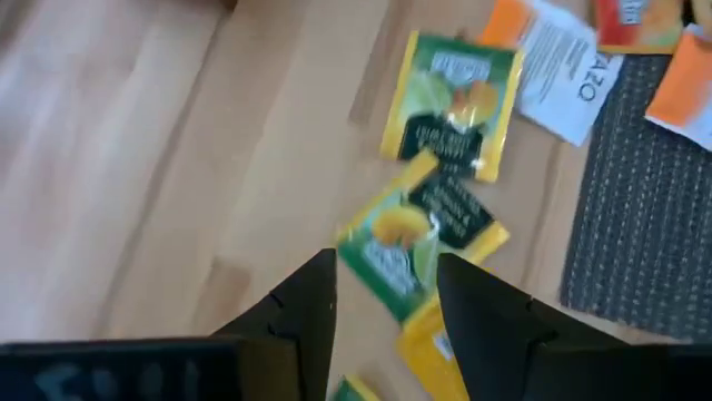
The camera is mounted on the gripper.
In the left-right direction, how far is the green sachet at (422, 236) from the fingers?
=> right by 23 millimetres
If the hand keeps moving straight where it points, how far until the fingertips are level with the green sachet at (422, 236)?
=> approx. 80 millimetres
